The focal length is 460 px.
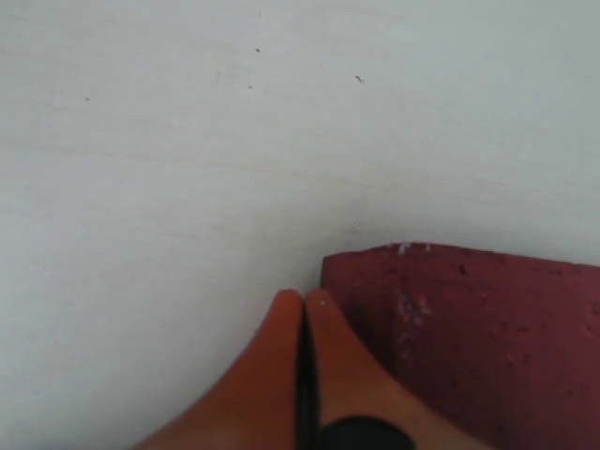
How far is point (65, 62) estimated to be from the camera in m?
0.128

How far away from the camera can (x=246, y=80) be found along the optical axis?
0.144 metres

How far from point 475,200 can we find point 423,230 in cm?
2.5

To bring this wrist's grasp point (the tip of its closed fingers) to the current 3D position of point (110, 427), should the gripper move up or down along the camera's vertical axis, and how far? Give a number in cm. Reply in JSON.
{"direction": "down", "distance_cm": 2.3}

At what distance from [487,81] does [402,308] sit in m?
0.117

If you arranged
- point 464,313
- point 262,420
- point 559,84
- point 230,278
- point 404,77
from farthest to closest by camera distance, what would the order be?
point 559,84 → point 404,77 → point 230,278 → point 464,313 → point 262,420

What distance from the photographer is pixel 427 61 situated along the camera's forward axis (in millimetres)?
169

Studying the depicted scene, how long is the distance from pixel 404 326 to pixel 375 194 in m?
0.063

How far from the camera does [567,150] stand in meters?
0.183

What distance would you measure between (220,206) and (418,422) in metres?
0.086

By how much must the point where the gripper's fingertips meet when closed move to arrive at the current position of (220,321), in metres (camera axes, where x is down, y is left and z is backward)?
(0.000, 0.023, -0.008)

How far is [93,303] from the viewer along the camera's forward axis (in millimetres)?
119

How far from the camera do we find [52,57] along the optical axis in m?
0.127

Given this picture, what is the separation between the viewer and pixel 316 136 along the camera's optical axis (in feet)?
0.487

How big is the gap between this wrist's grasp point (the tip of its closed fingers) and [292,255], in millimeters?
25

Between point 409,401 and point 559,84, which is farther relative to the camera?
point 559,84

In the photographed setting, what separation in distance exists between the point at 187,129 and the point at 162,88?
1.4cm

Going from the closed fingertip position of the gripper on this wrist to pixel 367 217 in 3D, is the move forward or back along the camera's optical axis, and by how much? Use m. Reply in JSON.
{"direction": "forward", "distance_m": 0.029}

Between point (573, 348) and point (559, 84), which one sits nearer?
point (573, 348)

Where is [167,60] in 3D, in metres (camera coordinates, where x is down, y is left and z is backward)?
(-0.043, 0.039, -0.138)

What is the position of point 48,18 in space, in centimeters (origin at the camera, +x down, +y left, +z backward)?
(-5.1, 6.9, -12.9)

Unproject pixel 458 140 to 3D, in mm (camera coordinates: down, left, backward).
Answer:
(-23, -58, -167)

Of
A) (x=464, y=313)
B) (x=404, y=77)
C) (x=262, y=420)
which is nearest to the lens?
(x=262, y=420)

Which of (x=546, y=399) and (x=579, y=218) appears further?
(x=579, y=218)

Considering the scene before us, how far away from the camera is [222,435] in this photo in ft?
0.198

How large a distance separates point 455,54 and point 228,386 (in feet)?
0.487

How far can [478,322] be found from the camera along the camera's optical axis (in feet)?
0.331
